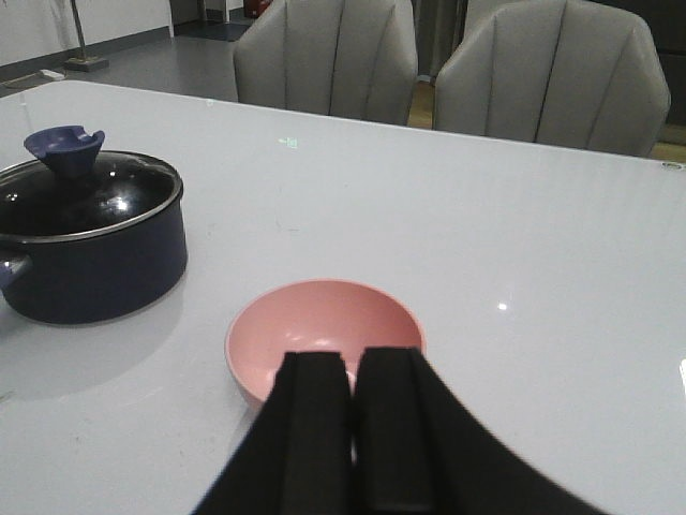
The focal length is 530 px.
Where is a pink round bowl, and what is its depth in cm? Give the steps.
Pixel: (346, 317)
Opposite edges: (226, 359), (409, 311)
Span in the image = sqrt((409 - 226)**2 + (359 - 311)**2) = 189 px
Actual span ~ 13.5 cm
Depth = focal length * actual span / span in the image = 530 * 13.5 / 189 = 37.9 cm
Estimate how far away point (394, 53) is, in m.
1.268
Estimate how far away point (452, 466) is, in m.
0.076
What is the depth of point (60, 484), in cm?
32.5
